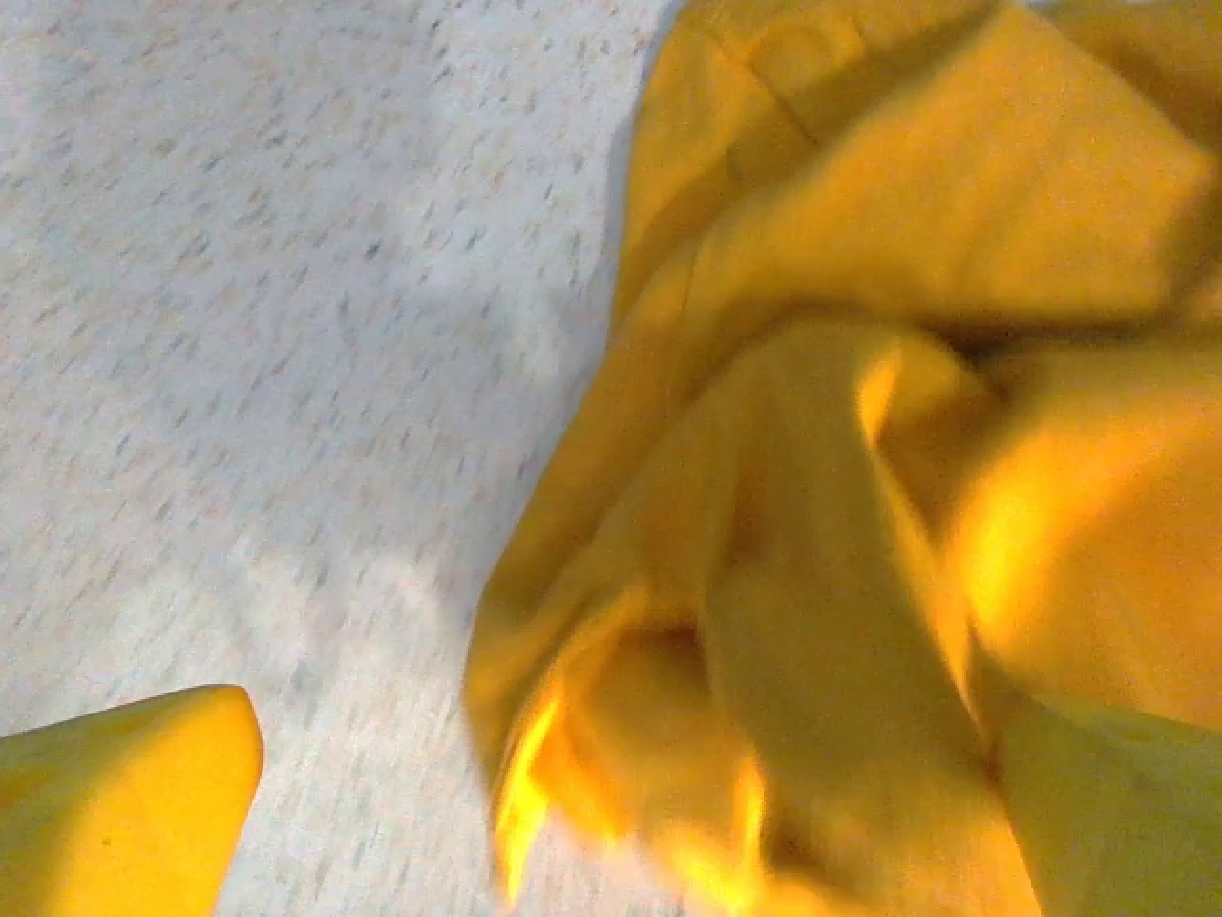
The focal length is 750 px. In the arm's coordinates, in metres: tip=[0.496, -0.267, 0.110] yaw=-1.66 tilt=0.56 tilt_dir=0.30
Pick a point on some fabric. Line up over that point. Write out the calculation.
Fabric: pixel (881, 486)
Spot straight below the gripper: (687, 645)
Error right in the image ≈ 0.034 m
Error up in the image ≈ 0.031 m
Image right, in the arm's axes = (cos(yaw), sin(yaw)) = (cos(-1.66), sin(-1.66)) = (-0.089, -0.996)
Image up, in the arm's axes = (-sin(yaw), cos(yaw)) = (0.996, -0.089)
Move = error right × image right + error up × image up = 0.034 × (-0.089, -0.996) + 0.031 × (0.996, -0.089) = (0.028, -0.037) m
Target = tip + move = (0.496, -0.267) + (0.028, -0.037) = (0.524, -0.304) m
Distance to move = √(0.028² + (-0.037)²) = 0.046 m
Lined up before moving (within 0.02 m)? 0.046 ≥ 0.02, so no
